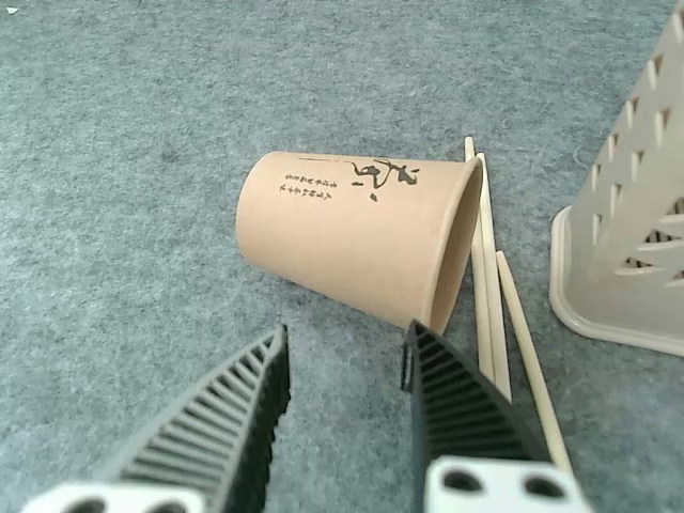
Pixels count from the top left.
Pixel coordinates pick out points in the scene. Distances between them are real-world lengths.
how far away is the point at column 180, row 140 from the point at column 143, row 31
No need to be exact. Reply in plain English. Roughly 103 millimetres.
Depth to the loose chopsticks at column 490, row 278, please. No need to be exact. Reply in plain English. 214 millimetres from the camera.
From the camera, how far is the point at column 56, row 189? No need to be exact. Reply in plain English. About 261 millimetres from the camera.
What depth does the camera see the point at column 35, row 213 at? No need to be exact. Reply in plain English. 254 millimetres, roughly.
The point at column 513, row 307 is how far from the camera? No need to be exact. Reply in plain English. 209 millimetres from the camera.
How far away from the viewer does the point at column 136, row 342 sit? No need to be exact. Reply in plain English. It's about 218 millimetres away.
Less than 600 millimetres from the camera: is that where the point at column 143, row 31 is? Yes.
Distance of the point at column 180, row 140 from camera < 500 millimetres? Yes.
